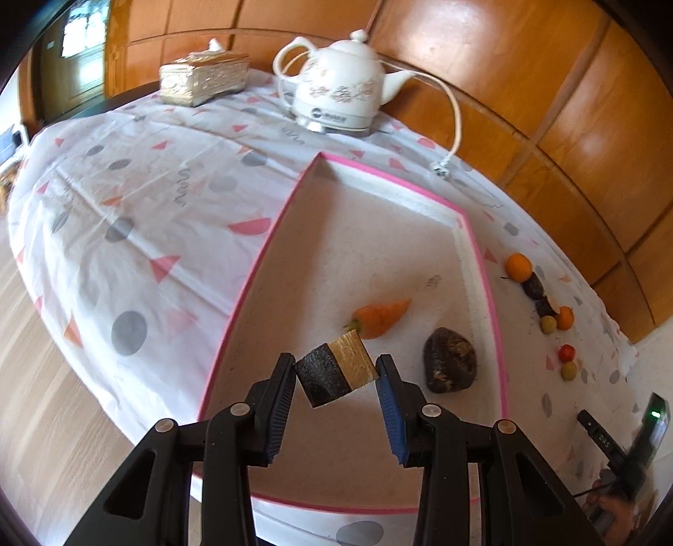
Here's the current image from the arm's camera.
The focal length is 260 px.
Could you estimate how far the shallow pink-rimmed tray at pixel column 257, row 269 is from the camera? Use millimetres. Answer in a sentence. Seen from the camera, the shallow pink-rimmed tray at pixel column 257, row 269 lies at a depth of 152 millimetres.
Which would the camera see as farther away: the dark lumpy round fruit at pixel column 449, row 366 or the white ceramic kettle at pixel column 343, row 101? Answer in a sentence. Seen from the camera, of the dark lumpy round fruit at pixel column 449, row 366 and the white ceramic kettle at pixel column 343, row 101 the further one is the white ceramic kettle.
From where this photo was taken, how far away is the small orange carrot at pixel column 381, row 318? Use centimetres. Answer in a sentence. From where the picture was taken, the small orange carrot at pixel column 381, row 318 is about 16.5 centimetres away.
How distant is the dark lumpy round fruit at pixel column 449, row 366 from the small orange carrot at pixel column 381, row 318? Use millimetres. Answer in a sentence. From the small orange carrot at pixel column 381, row 318 to the dark lumpy round fruit at pixel column 449, row 366 it is 56 millimetres.
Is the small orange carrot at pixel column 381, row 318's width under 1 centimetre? No.
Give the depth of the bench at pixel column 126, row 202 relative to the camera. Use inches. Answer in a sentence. The bench at pixel column 126, row 202 is at a depth of 7.1 inches.
